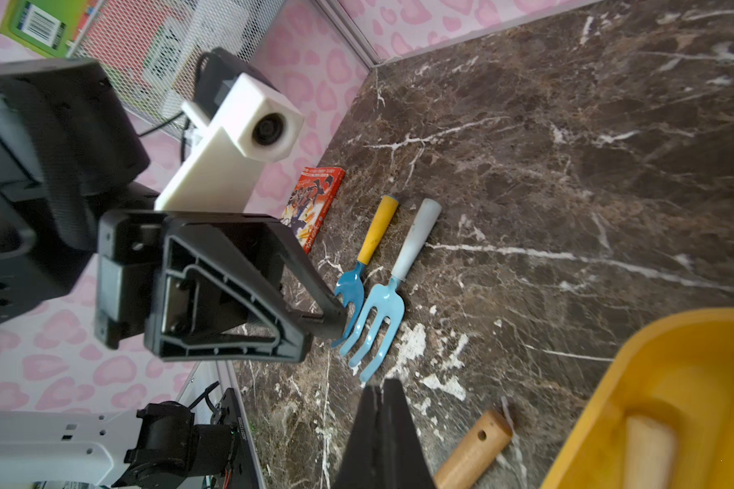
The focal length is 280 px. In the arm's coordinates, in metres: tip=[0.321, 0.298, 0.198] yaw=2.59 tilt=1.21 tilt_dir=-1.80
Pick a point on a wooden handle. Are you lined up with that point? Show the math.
Wooden handle: at (490, 435)
Going straight down, the gripper lands at: (537, 436)
Gap right in the image: about -0.027 m
Gap up in the image: about 0.001 m
Image right, in the arm's axes = (cos(yaw), sin(yaw)) = (cos(2.59), sin(2.59)) = (-0.852, 0.524)
Image up, in the arm's axes = (-sin(yaw), cos(yaw)) = (-0.524, -0.852)
Move = gap right * image right + gap up * image up = -0.027 * (-0.852, 0.524) + 0.001 * (-0.524, -0.852) = (0.022, -0.015) m
New position = tip + move = (0.321, 0.298) + (0.022, -0.015) = (0.343, 0.283) m
Distance to move = sqrt(0.022^2 + (-0.015)^2) = 0.027 m
Lined up (within 0.02 m)? 0.027 >= 0.02, so no
